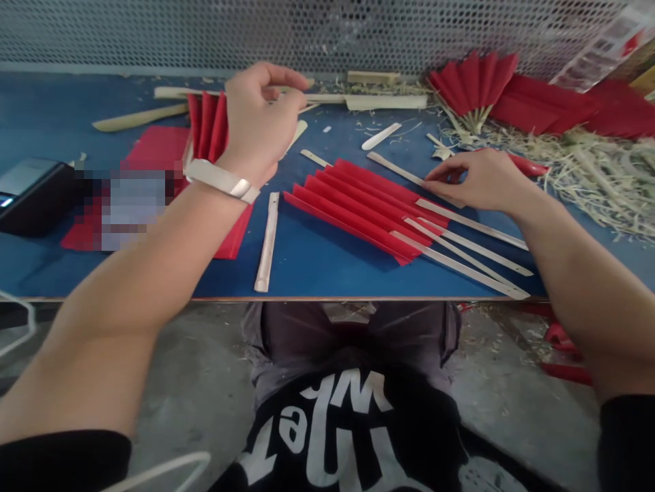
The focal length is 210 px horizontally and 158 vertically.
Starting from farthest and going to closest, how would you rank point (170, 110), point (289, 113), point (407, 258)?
point (170, 110) > point (407, 258) > point (289, 113)

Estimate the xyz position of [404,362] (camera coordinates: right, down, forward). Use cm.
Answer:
(15.9, 32.0, 42.9)

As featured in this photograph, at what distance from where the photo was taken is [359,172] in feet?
1.06

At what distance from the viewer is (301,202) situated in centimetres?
29.7

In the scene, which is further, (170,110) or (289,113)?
(170,110)

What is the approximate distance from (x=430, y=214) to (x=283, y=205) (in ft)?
0.70

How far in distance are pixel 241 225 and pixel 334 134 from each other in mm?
274

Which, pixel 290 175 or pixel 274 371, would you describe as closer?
pixel 290 175

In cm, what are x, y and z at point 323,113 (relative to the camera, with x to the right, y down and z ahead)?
(-0.8, -33.7, 41.4)

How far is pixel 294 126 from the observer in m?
0.21

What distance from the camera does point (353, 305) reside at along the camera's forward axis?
41.11 inches

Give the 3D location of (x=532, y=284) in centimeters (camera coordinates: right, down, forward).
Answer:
(27.1, 6.7, 27.0)

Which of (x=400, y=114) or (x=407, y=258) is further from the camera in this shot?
(x=400, y=114)

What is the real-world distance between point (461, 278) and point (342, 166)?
10.57 inches

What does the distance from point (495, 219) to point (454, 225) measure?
69mm

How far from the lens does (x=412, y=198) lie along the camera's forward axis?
1.019 feet

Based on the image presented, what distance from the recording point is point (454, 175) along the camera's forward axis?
324 mm

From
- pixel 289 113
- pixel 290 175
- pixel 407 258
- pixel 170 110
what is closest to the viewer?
pixel 289 113

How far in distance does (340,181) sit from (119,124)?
0.42 metres

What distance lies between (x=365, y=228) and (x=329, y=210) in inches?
2.29

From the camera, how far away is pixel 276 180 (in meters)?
0.33

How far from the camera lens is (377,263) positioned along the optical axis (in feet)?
0.88

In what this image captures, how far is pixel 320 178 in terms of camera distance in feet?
1.01
